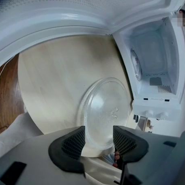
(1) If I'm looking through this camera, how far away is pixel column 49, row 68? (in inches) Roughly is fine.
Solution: ~4in
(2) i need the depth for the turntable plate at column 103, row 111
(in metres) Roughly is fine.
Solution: ~0.18m
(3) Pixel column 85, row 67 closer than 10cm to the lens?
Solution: no
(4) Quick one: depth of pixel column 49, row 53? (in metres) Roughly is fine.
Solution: ~0.10m
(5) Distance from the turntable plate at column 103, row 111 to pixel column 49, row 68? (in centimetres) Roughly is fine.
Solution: ~17cm
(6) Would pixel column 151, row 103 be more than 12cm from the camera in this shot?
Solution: yes
